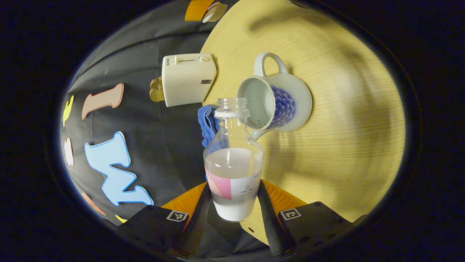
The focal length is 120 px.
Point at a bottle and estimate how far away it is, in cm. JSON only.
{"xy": [233, 152], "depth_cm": 9.3}
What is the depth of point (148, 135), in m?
0.393
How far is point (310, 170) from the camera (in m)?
0.153
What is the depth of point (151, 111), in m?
0.400
